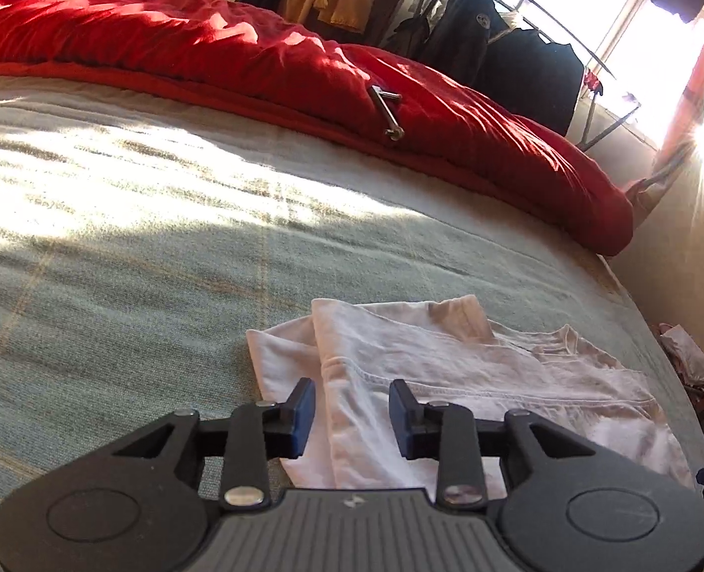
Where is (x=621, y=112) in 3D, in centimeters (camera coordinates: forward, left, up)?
(170.7, -170.8, 112.8)

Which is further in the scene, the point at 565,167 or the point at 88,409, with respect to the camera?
the point at 565,167

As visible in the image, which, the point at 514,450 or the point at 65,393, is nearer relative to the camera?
the point at 514,450

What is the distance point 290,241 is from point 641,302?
1933 mm

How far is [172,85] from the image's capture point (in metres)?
0.427

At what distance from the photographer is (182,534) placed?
4.5cm

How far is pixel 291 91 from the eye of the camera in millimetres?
495

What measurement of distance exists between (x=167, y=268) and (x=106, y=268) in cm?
4.3

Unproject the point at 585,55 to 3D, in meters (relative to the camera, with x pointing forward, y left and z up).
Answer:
(1.654, -1.464, 1.475)

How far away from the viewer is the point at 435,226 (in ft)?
1.465

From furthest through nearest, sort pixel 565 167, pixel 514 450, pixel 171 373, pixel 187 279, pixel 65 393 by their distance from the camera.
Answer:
pixel 565 167 → pixel 187 279 → pixel 171 373 → pixel 65 393 → pixel 514 450

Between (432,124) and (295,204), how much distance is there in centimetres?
34.5

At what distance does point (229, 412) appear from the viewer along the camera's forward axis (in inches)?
6.88

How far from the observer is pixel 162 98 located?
1.389 ft

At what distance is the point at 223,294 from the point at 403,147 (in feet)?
1.465

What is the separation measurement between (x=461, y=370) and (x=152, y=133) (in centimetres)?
39.0

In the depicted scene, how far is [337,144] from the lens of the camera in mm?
513

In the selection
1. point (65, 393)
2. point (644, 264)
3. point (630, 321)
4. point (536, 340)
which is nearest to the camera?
point (65, 393)

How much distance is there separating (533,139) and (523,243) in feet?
1.041

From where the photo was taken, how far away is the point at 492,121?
2.086 ft

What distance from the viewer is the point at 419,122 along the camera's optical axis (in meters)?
0.565

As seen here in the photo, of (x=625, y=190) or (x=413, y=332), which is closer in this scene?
(x=413, y=332)

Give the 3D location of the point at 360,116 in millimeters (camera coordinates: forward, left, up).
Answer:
(536, -13, 264)
